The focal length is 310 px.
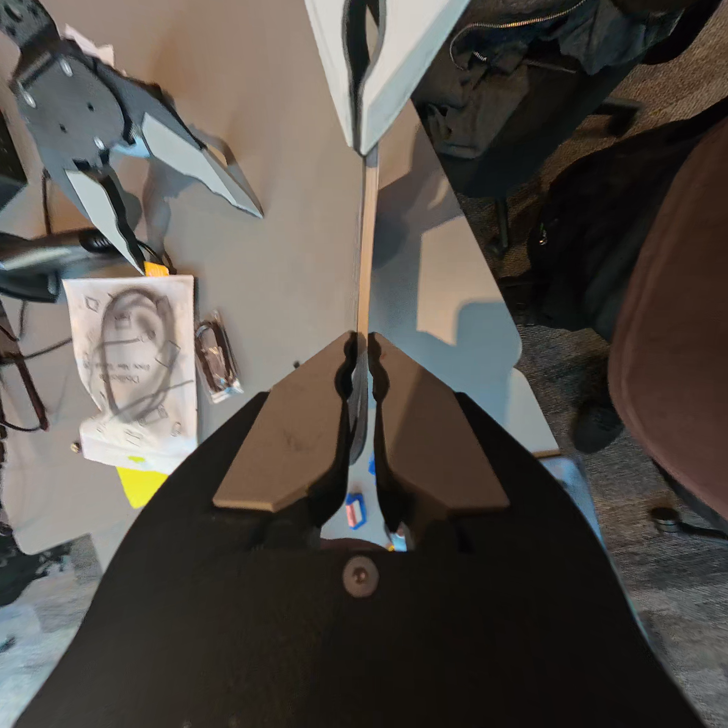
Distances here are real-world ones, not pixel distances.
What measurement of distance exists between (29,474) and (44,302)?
0.263 metres

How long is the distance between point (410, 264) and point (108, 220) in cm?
27.8

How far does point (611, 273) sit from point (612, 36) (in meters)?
0.292

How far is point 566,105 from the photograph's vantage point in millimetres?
452

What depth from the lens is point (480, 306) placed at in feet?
0.801

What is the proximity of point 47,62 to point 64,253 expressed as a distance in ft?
0.551

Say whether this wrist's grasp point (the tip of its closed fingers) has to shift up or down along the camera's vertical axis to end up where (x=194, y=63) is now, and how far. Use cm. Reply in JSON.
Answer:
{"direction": "up", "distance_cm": 28.1}

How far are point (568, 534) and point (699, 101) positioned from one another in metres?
1.237

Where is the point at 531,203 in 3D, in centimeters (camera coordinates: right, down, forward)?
(48.0, -46.1, 87.5)

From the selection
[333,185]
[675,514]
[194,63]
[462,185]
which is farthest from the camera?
[675,514]

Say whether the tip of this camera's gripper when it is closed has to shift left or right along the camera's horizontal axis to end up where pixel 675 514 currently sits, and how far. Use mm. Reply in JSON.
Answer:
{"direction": "right", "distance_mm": 830}

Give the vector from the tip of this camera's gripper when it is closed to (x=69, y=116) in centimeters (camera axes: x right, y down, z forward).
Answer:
(-21.6, -16.7, 7.3)

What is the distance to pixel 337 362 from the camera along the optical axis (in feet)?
0.358

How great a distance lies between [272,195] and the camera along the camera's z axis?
0.289m

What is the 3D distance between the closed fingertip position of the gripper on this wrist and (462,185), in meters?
0.521

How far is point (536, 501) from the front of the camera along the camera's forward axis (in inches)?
2.57

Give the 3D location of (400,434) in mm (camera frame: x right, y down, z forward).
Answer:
(10, 19, 81)

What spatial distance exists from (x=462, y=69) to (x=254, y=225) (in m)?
0.429

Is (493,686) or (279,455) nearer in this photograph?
(493,686)

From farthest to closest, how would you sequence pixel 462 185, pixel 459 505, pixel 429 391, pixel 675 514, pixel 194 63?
pixel 675 514 > pixel 462 185 > pixel 194 63 > pixel 429 391 > pixel 459 505

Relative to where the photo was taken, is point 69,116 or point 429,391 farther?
point 69,116

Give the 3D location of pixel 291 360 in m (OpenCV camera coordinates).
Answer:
(-0.072, -0.003, 0.300)

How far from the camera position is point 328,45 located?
0.099m

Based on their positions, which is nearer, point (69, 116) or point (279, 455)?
point (279, 455)

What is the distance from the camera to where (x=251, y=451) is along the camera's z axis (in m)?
0.076

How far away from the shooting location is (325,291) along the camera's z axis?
283 millimetres

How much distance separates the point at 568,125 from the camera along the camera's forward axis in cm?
46.3
